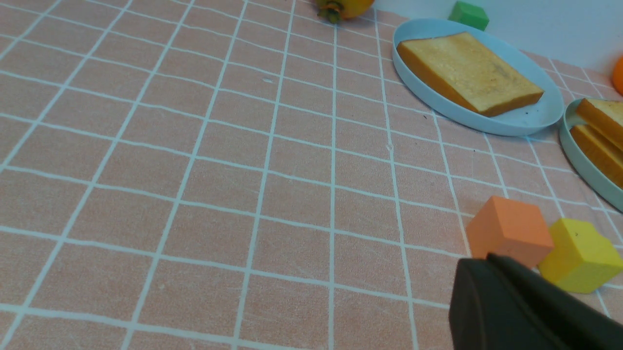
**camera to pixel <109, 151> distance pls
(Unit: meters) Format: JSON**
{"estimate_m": 0.262}

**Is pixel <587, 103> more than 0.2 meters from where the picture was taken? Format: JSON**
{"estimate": true}

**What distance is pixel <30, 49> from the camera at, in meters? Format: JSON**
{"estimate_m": 0.301}

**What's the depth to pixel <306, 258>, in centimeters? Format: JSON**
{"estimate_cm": 25.5}

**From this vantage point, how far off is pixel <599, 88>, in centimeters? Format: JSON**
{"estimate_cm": 57.0}

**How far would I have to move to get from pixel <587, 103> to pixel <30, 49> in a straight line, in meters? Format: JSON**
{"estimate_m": 0.472}

